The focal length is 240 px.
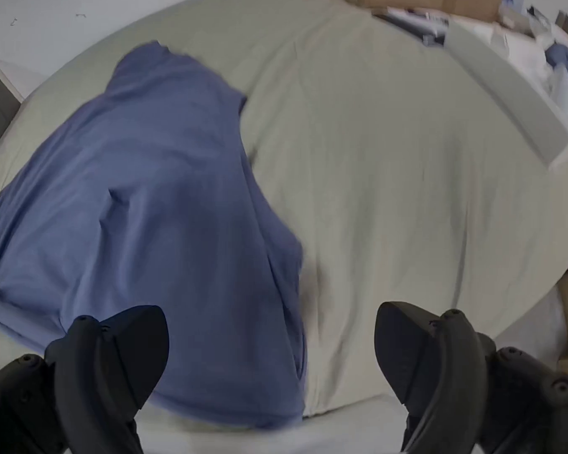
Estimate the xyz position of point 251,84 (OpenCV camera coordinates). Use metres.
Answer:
(-0.040, -0.185, 0.270)

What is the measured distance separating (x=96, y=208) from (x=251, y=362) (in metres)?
0.26

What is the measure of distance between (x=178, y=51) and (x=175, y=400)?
0.55m

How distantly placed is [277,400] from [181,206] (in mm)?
198

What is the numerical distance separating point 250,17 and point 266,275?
0.54m

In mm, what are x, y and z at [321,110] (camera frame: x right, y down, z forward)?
(43, -129, 242)

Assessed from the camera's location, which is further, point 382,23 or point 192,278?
point 382,23

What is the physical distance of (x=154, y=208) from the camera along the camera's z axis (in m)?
0.23

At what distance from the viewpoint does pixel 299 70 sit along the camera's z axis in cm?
27.5

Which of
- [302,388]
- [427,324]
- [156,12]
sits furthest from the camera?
[156,12]

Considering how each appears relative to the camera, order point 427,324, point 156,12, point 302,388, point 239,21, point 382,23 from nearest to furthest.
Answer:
point 427,324
point 302,388
point 382,23
point 239,21
point 156,12

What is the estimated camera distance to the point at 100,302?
0.661 ft

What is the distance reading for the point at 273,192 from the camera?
0.684 feet

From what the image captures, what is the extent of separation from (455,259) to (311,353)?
142mm

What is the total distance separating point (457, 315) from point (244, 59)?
39.0 centimetres

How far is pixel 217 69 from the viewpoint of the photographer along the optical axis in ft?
0.97

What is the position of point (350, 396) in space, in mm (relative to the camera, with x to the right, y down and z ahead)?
(50, 126, 145)

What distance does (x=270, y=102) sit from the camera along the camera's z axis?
25.2 cm

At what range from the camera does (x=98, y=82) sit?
1.204ft

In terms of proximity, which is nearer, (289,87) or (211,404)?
(211,404)

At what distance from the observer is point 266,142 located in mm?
230

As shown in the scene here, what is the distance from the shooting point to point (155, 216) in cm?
22.6

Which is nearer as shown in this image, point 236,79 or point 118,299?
point 118,299
